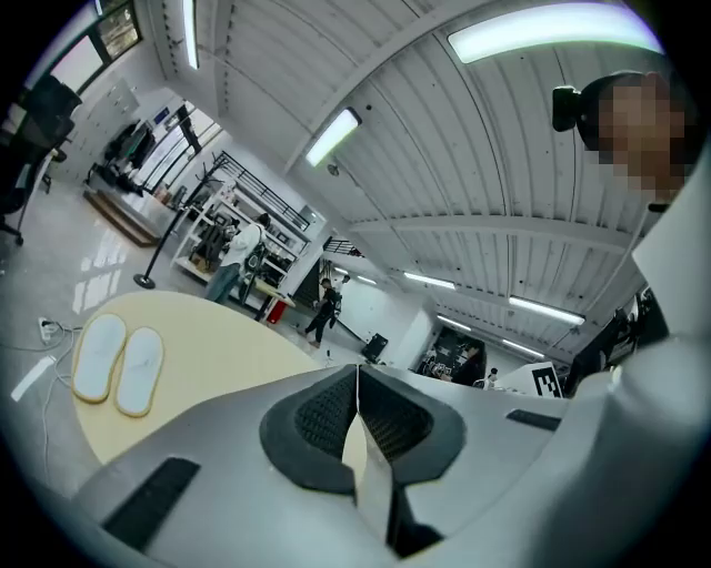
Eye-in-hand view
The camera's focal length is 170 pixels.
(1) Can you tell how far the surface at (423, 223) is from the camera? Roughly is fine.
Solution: approx. 94 inches
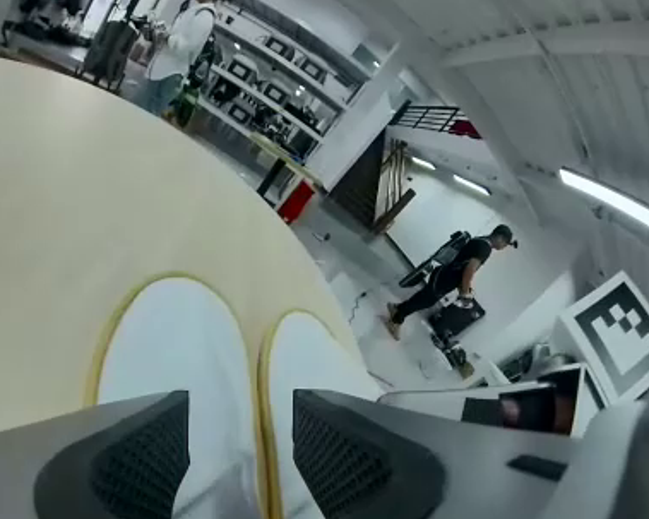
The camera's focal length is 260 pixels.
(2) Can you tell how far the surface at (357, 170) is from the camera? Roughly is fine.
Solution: approx. 267 inches
